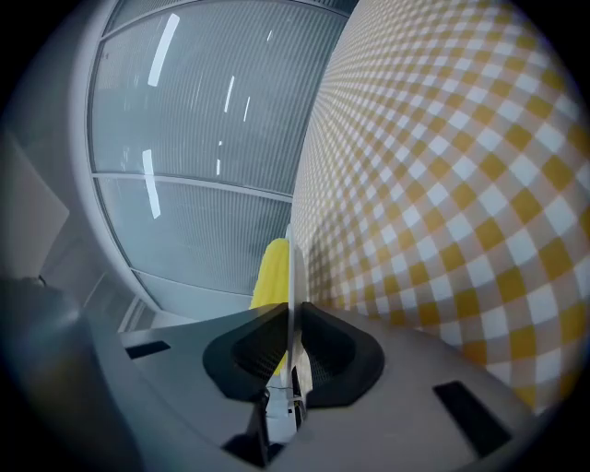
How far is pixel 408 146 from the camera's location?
0.218ft

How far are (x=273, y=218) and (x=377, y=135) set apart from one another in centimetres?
77.2

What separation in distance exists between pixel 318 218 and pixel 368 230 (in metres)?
0.12

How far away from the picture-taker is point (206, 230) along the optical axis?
83.6 centimetres

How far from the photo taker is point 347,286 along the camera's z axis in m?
0.11

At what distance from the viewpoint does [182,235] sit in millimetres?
835

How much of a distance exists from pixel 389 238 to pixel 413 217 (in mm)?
20

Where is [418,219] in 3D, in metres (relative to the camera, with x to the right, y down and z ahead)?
(0.064, -0.009, 0.061)

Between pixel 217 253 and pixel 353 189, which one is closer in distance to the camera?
pixel 353 189

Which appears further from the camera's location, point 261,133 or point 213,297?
point 213,297

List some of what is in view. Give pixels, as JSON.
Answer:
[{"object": "plate", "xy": [291, 263]}, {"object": "table", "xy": [443, 185]}, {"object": "corn", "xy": [271, 272]}]

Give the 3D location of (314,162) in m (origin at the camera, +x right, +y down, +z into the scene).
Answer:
(0.037, -0.162, 0.287)

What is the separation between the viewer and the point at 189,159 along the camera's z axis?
0.57m

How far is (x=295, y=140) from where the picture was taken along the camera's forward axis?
596mm

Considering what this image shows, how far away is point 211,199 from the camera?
722mm

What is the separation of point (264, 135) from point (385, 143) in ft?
2.20

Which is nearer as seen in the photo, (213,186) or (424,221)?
(424,221)

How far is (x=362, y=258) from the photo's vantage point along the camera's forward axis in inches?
4.00
